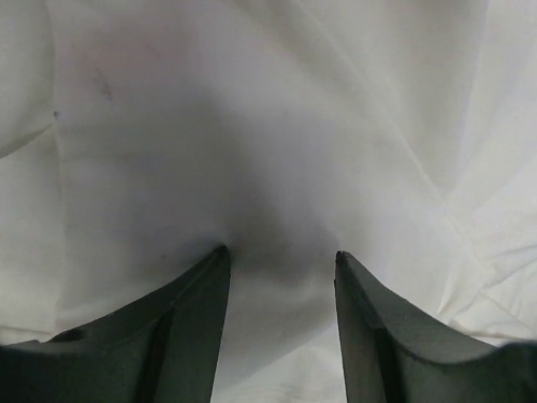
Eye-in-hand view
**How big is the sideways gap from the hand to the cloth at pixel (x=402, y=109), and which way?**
4.4 centimeters right

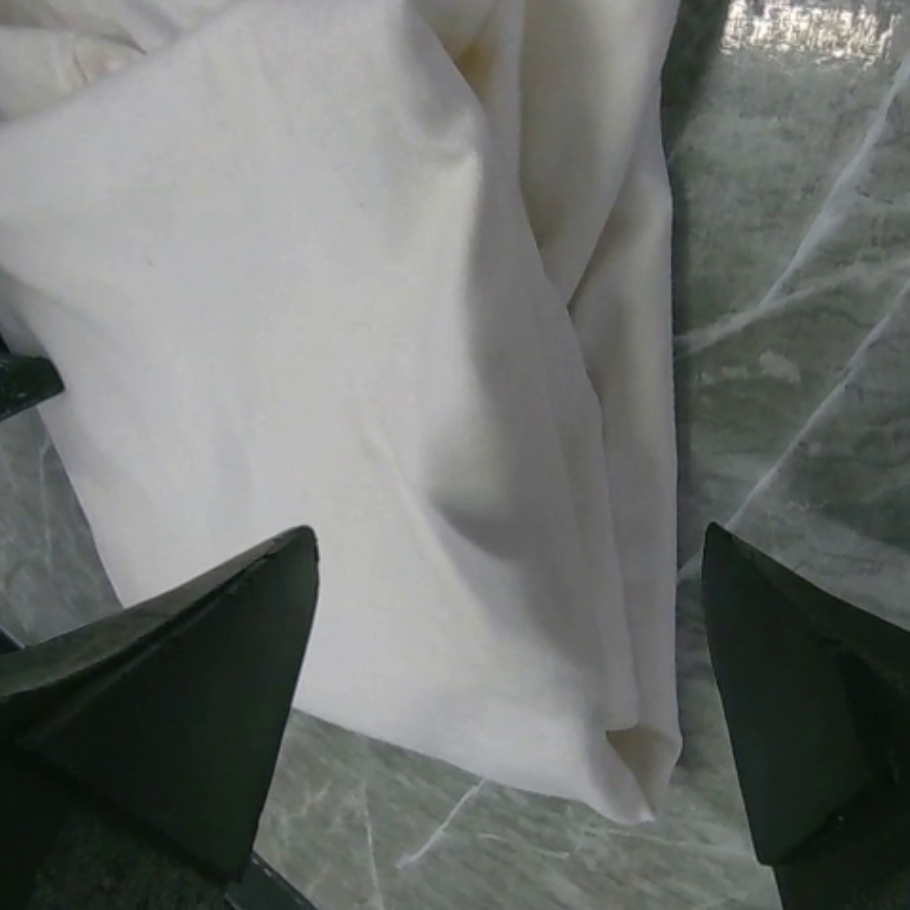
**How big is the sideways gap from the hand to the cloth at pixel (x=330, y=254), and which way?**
4.1 centimeters left

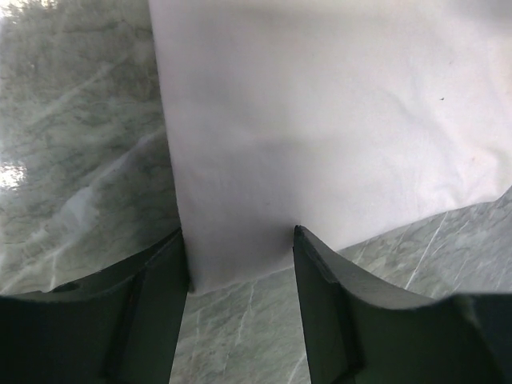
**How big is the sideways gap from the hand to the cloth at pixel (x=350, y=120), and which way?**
5.4 centimeters right

